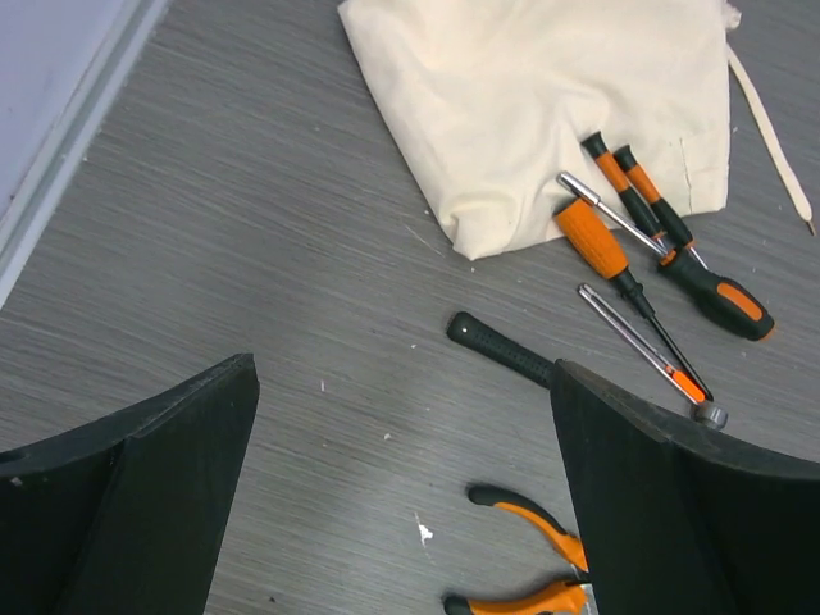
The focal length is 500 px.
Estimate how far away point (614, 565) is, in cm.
10.4
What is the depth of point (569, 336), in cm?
37.6
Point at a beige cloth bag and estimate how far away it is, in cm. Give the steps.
Location: (488, 89)
Edges: (390, 130), (729, 130)
Apparent span = 729 − 390 = 339 px
True span ≈ 26.2 cm
Distance from the camera = focal length × true span / apparent span = 500 × 26.2 / 339 = 38.6 cm
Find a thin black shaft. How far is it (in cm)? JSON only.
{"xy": [654, 320], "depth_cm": 37.6}
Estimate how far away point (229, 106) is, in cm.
37.8
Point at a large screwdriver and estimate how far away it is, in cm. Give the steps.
Location: (596, 244)
Edges: (565, 204), (713, 398)
Apparent span = √((713 − 565)² + (398 − 204)²) = 244 px
True span ≈ 18.5 cm
Distance from the camera = focal length × true span / apparent span = 500 × 18.5 / 244 = 37.9 cm
